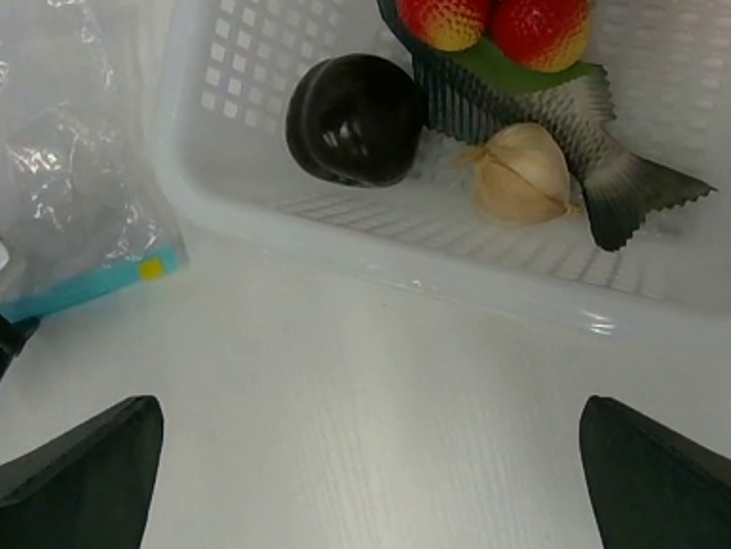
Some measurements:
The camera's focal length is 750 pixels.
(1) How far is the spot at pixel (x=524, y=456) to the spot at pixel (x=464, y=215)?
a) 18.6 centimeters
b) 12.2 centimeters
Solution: b)
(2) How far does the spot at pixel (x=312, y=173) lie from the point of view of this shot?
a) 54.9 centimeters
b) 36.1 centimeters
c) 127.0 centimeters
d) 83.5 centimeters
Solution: b)
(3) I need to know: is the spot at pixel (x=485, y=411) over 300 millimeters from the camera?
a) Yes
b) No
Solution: a)
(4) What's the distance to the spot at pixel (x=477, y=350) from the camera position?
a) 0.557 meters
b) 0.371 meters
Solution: b)
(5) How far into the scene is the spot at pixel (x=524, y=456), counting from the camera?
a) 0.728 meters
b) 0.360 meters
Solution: b)
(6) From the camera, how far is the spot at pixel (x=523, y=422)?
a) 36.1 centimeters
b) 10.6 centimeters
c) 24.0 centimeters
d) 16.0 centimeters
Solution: a)
